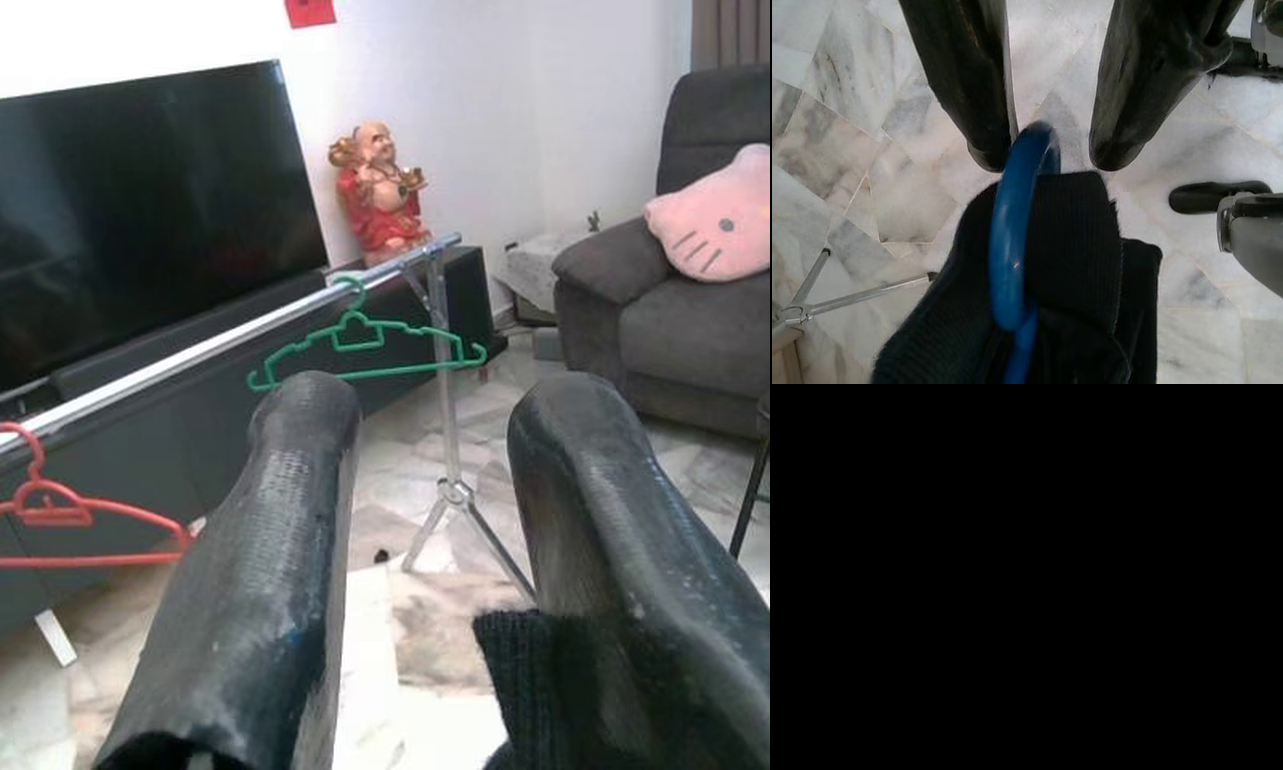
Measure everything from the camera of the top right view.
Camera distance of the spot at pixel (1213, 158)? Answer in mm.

The spot at pixel (1213, 158) sits about 610 mm away.

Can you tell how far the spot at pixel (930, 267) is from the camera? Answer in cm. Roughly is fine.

Around 88 cm.

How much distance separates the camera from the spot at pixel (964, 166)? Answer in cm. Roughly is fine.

Roughly 78 cm from the viewpoint.

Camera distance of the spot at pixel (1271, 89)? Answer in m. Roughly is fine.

Looks like 0.56 m.

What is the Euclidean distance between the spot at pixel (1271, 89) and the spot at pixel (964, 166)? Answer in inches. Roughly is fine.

Around 25 in.

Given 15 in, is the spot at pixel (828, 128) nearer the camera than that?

No

